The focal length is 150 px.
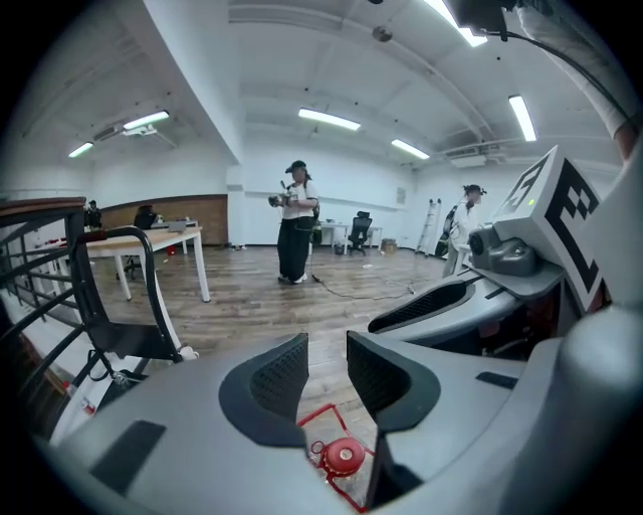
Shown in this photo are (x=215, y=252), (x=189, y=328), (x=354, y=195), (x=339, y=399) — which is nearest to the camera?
(x=339, y=399)

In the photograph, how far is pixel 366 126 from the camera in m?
2.946

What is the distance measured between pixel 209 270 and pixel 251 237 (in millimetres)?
1994

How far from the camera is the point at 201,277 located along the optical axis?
1.240 m

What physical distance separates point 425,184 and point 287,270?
5.316 metres

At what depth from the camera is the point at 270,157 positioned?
11.283 feet

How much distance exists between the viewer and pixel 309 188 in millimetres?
1713

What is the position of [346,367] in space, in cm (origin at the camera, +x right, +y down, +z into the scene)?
(12.4, 67.4, 82.0)

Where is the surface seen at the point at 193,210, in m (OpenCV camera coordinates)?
(-3.548, -1.270, 3.257)

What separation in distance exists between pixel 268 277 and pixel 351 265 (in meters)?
1.608

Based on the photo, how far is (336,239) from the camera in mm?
4668

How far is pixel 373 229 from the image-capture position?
450.0 centimetres

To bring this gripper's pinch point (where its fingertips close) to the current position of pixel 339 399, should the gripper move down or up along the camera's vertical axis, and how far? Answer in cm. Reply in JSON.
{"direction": "down", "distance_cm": 67.5}

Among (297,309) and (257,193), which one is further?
(257,193)

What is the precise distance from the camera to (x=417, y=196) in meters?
4.804

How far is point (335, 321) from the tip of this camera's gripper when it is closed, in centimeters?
127.0

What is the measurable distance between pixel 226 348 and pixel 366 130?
4758 millimetres

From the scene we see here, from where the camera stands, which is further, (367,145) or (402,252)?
(402,252)

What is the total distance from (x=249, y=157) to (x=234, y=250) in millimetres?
2428

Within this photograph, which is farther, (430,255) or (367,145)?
(430,255)

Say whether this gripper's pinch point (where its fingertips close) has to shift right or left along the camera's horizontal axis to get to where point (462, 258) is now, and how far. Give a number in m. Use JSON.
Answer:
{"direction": "right", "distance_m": 1.562}

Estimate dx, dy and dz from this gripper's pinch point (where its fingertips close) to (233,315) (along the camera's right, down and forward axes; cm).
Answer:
(-82.3, 45.4, 108.0)

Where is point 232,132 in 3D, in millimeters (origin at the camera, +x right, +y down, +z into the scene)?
(-1763, -2383, 2143)

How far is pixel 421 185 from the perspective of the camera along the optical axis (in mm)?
4561

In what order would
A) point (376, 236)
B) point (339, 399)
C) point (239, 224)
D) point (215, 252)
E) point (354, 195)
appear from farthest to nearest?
1. point (376, 236)
2. point (354, 195)
3. point (239, 224)
4. point (215, 252)
5. point (339, 399)

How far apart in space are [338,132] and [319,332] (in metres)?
4.510

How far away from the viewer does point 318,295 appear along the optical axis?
1714 millimetres
